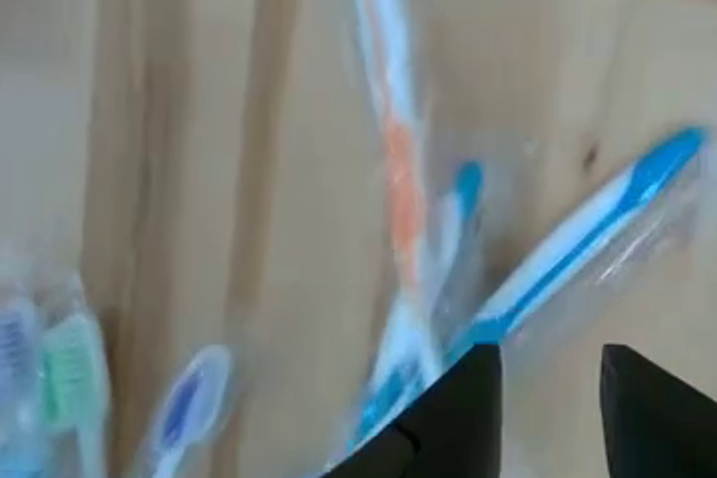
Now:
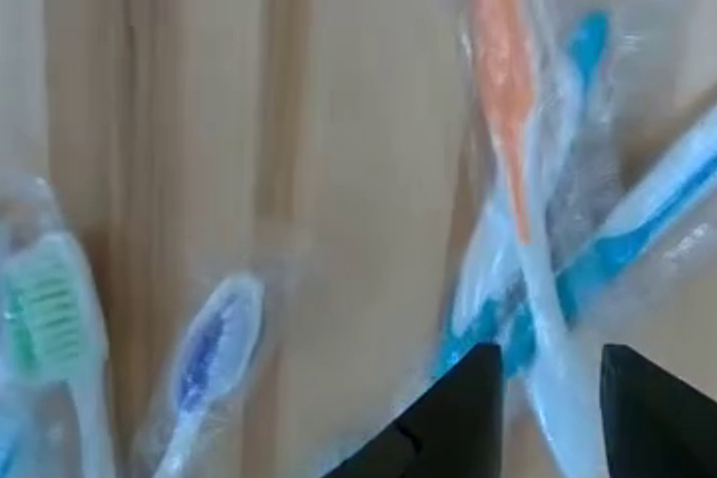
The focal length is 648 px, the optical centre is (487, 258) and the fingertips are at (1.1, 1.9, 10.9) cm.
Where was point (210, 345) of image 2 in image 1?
[188, 398]
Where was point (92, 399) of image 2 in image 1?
[95, 443]
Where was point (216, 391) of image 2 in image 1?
[191, 434]
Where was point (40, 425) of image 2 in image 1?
[54, 462]
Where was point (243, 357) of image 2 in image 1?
[213, 409]
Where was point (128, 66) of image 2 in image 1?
[144, 196]
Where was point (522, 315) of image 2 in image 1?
[420, 382]
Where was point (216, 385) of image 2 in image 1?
[191, 429]
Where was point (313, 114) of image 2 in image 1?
[273, 231]
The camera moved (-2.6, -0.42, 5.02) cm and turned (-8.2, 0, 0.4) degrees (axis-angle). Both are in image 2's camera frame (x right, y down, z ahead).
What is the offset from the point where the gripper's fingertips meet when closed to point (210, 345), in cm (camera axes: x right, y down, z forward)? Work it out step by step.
Same point in image 1: (188, 398)
Lens distortion: small
With the camera's turn undone = (188, 398) rotated by (8.2, 0, -0.4) degrees = (195, 305)
Parallax in y = 305 - 345 = -40 px
Pixels from centre = 305 - 258 = 47 px
Depth = (focal length · move down - pixels from centre · move ahead) / parallax = (648 · (-0.42) - 47 · 5.02) / (-40) = (-272.16 - 235.94) / (-40) = -508.1 / (-40) = 12.7 cm
Right of the camera = (x - centre x) · depth / focal length = (210 - 487) · 12.7 / 648 = -5.4 cm
Down from the camera = (y - centre y) · depth / focal length = (345 - 258) · 12.7 / 648 = 1.7 cm
From the fingertips = (right, down, depth) - fingertips = (-5.4, 1.7, 12.7) - (1.1, 1.9, 10.9) = (-6.5, -0.2, 1.8) cm
Would the fingertips close on that exact spot? no
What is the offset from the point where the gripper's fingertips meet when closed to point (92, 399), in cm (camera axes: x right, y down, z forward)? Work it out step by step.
Same point in image 1: (95, 443)
Lens distortion: small
With the camera's turn undone = (95, 443) rotated by (8.2, 0, -0.4) degrees = (108, 349)
Parallax in y = 349 - 399 = -50 px
Pixels from centre = 349 - 258 = 91 px
Depth = (focal length · move down - pixels from centre · move ahead) / parallax = (648 · (-0.42) - 91 · 5.02) / (-50) = (-272.16 - 456.82) / (-50) = -728.98 / (-50) = 14.6 cm
Right of the camera = (x - centre x) · depth / focal length = (92 - 487) · 14.6 / 648 = -8.9 cm
Down from the camera = (y - centre y) · depth / focal length = (399 - 258) · 14.6 / 648 = 3.2 cm
From the fingertips = (right, down, depth) - fingertips = (-8.9, 3.2, 14.6) - (1.1, 1.9, 10.9) = (-10.0, 1.3, 3.7) cm
Would the fingertips close on that exact spot? no
